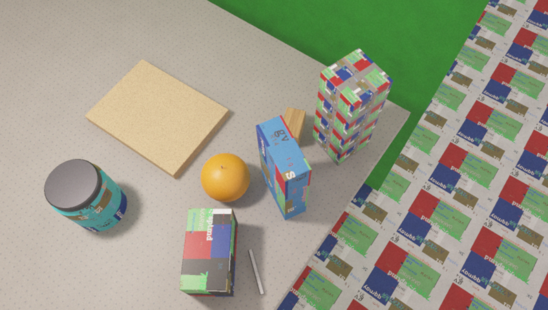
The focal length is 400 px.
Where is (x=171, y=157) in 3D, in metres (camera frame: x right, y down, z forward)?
(-0.179, 0.005, 0.703)

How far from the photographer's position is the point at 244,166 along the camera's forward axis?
65.1 cm

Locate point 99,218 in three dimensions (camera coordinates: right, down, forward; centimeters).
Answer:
(-27.0, 9.8, 62.3)

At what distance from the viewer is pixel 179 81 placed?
77.4 centimetres

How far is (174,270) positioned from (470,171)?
1343mm

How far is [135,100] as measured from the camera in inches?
29.83

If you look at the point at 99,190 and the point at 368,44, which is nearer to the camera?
the point at 99,190

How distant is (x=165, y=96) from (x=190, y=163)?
143 millimetres

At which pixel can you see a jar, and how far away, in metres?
(85, 195), 0.578 metres

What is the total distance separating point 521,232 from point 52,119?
155.5 centimetres

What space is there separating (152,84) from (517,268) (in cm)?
138.8

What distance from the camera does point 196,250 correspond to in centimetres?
57.7

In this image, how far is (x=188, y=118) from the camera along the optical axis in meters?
0.737

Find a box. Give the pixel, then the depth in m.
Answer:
(349, 104), 0.546 m

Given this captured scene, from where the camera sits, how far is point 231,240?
1.952 feet

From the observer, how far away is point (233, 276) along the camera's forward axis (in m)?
0.619

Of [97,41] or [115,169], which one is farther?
[97,41]

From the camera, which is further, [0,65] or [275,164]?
[0,65]

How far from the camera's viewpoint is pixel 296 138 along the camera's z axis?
695 mm
